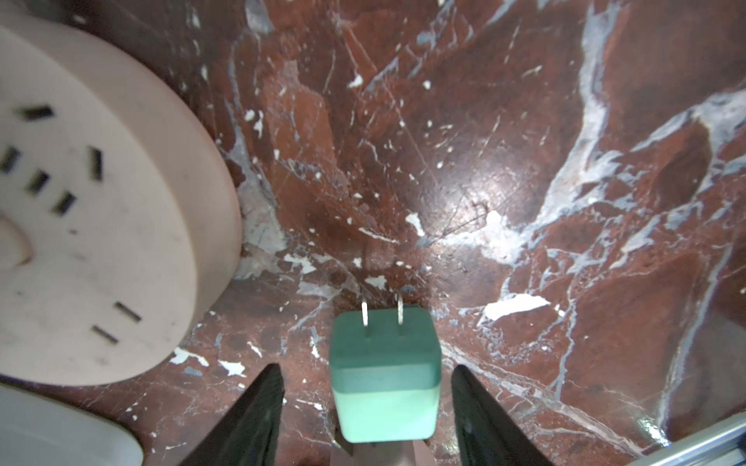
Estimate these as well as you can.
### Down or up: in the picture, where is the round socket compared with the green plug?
up

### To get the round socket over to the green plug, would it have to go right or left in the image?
right

